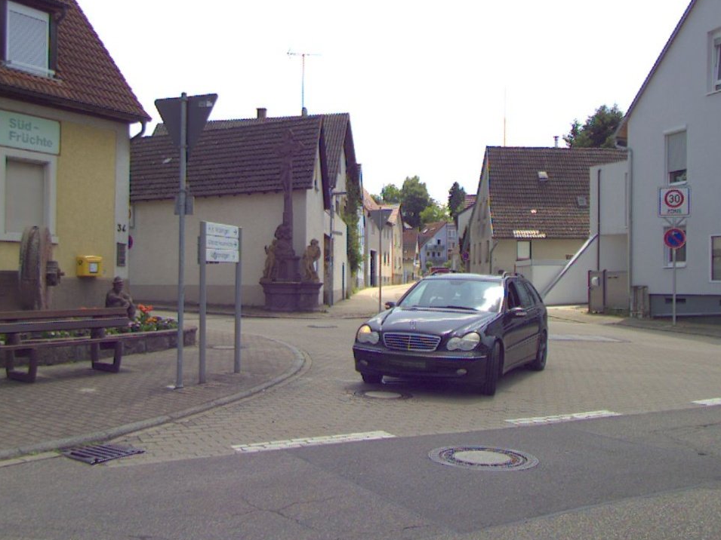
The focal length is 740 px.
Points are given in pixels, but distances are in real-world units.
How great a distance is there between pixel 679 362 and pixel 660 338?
195 inches

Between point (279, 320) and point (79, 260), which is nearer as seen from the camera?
point (79, 260)

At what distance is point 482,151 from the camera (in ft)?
160

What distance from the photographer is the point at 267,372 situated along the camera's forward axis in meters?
9.30

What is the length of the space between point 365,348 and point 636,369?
449 cm

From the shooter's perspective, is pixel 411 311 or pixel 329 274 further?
pixel 329 274

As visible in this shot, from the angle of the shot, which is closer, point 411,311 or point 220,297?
point 411,311

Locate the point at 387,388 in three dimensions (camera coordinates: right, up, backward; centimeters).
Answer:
(30, -131, -865)

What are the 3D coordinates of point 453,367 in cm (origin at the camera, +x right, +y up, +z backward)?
(106, -108, -862)

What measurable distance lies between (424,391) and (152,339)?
5.11 m

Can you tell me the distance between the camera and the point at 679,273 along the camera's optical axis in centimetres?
2480

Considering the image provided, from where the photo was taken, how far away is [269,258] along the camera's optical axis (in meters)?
25.0

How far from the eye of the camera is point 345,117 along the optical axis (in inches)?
1847

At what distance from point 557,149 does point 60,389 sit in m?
45.3

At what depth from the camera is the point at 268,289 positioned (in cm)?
2492

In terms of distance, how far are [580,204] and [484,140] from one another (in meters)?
7.41

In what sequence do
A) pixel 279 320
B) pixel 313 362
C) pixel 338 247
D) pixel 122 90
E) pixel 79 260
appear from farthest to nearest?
pixel 338 247 > pixel 279 320 > pixel 122 90 > pixel 79 260 > pixel 313 362

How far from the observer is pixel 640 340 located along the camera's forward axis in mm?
15571

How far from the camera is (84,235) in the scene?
16392 millimetres

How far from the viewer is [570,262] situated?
36842 millimetres

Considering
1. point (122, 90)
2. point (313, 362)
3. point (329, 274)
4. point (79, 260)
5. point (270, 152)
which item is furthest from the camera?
point (329, 274)

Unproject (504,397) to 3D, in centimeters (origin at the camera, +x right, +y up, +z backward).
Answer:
(160, -136, -841)

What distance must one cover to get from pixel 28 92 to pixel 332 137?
99.5 feet
